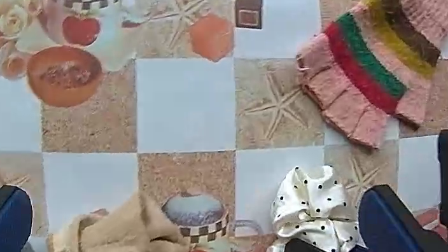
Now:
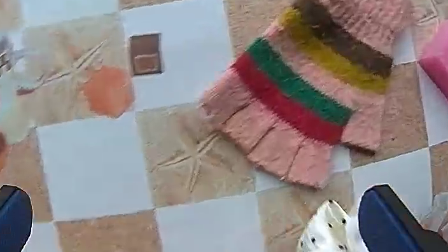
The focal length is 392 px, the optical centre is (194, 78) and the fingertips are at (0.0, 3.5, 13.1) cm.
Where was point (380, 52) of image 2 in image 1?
[433, 44]
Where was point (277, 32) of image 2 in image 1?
[361, 11]
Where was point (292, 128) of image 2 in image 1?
[361, 93]
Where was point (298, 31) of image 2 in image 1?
[377, 13]
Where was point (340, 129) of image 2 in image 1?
[396, 102]
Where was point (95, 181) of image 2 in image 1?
[185, 117]
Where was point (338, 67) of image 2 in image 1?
[400, 50]
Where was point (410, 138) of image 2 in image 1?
[444, 122]
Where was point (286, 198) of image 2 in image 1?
[346, 155]
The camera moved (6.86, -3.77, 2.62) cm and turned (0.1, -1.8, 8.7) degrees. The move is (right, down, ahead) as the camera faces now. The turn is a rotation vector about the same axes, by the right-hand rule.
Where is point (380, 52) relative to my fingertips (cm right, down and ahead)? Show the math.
Match in image 1: (433, 44)
Lens distortion: too large to triangulate
Depth by eye ≈ 23.3 cm
Right of the camera ≈ 12.1 cm
Down from the camera ≈ -1.7 cm
From the fingertips = (right, down, depth) − fingertips = (12.1, -1.7, 23.3) − (0.0, 3.5, 13.1) = (12.1, -5.2, 10.2) cm
Between the fingers? no
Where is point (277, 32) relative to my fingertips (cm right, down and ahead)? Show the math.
Match in image 1: (361, 11)
Lens distortion: too large to triangulate
Depth by eye ≈ 22.4 cm
Right of the camera ≈ 4.9 cm
Down from the camera ≈ -2.7 cm
From the fingertips = (right, down, depth) − fingertips = (4.9, -2.7, 22.4) − (0.0, 3.5, 13.1) = (4.9, -6.2, 9.3) cm
Between the fingers? no
